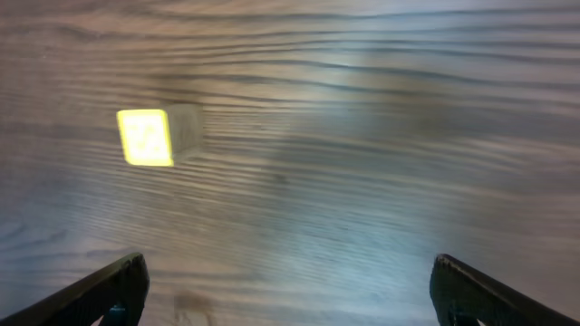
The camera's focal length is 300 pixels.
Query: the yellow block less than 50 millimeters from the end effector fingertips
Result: No
